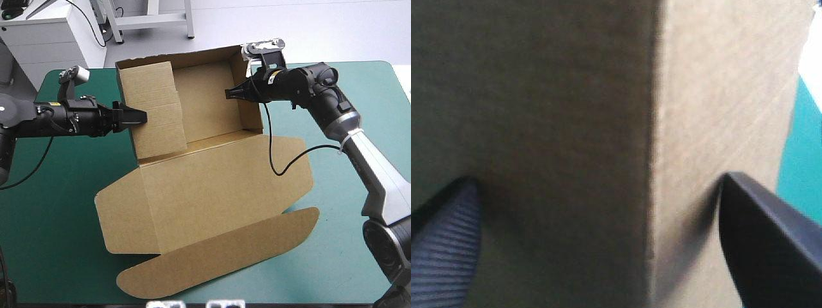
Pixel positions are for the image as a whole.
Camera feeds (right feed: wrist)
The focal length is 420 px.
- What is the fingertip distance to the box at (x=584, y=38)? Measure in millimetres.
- About 59 mm straight-line.
